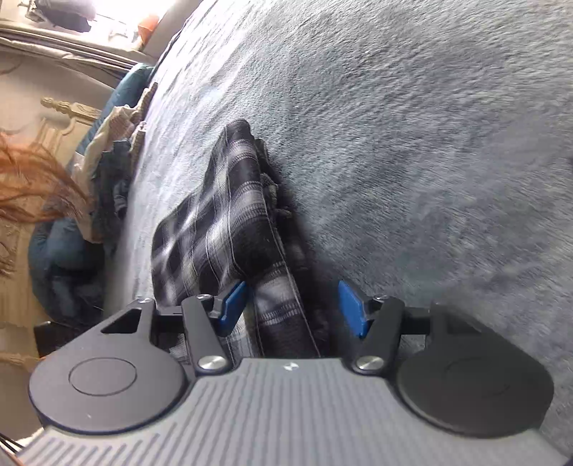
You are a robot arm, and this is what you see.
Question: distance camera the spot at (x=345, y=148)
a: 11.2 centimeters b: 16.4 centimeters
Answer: b

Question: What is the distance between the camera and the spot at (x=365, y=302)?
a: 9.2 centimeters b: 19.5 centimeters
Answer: a

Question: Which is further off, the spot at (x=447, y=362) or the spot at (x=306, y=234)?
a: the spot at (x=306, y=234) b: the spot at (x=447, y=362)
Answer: a

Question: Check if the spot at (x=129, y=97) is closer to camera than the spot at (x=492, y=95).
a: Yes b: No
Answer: b

